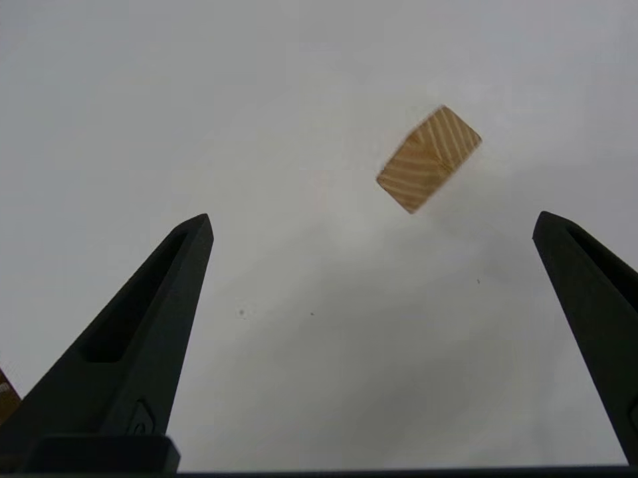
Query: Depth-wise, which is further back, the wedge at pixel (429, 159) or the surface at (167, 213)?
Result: the surface at (167, 213)
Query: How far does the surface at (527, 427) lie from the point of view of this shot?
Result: 8.0 inches
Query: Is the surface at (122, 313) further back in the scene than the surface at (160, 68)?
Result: no
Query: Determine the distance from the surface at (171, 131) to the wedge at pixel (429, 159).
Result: 5.4 inches
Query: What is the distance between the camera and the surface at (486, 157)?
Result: 7.9 inches
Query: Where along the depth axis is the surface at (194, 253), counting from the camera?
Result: 4.4 inches
